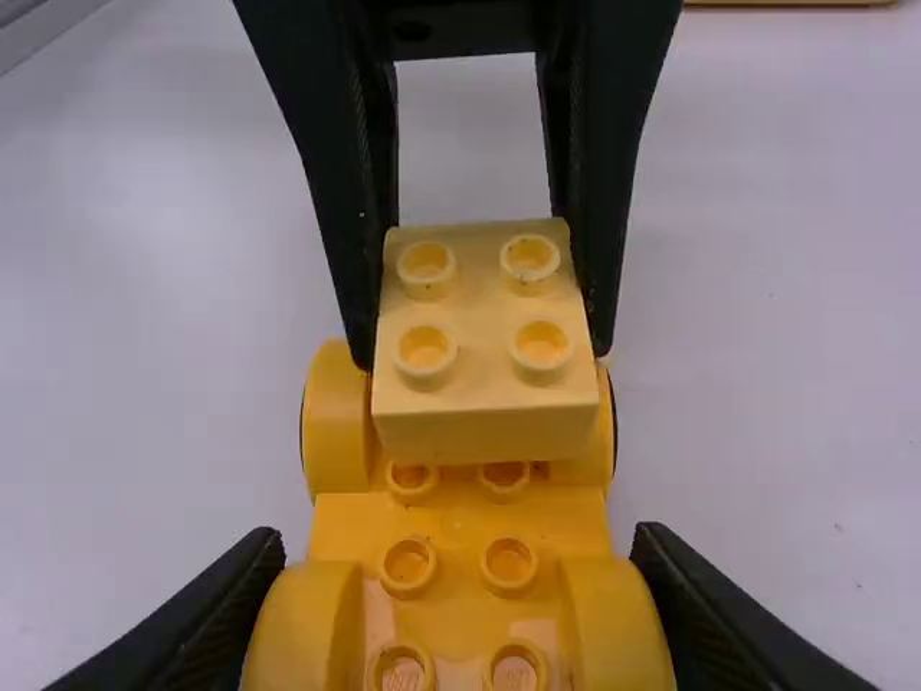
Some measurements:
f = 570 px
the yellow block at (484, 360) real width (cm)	3.1
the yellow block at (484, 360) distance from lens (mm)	81
